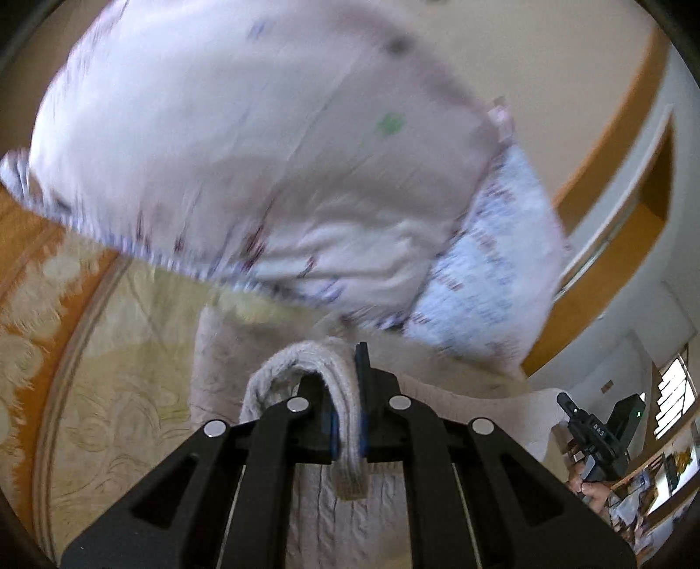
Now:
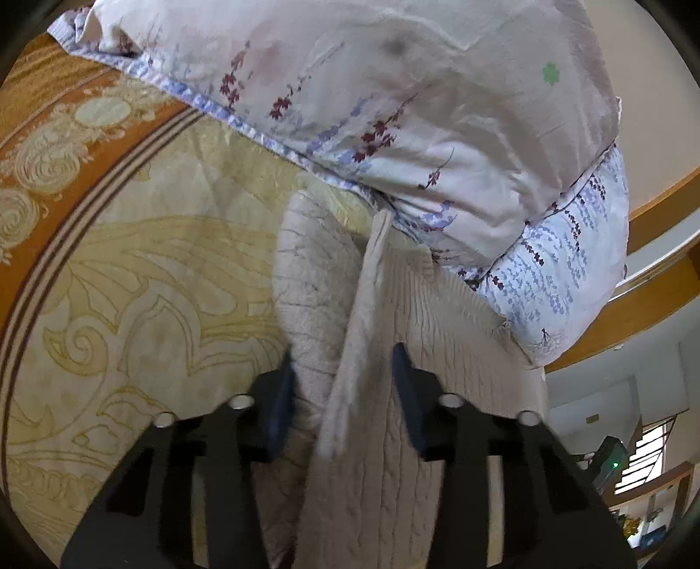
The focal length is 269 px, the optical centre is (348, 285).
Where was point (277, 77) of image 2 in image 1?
[168, 225]
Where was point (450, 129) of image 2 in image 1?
[312, 217]
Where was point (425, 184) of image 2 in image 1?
[306, 270]
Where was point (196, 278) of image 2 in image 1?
[150, 385]
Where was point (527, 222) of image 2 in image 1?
[437, 255]
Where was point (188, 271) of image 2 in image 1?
[144, 381]
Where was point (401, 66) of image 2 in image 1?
[249, 189]
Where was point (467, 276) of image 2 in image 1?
[387, 325]
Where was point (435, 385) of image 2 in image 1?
on the gripper
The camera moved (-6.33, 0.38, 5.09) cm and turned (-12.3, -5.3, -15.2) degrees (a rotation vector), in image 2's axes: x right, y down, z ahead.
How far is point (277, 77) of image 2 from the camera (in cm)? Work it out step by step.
In image 1: (168, 225)
Lens distortion: too large to triangulate
Depth: about 11.9 cm
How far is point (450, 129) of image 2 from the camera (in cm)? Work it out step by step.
In image 1: (312, 217)
Lens distortion: too large to triangulate
Depth: about 16.3 cm
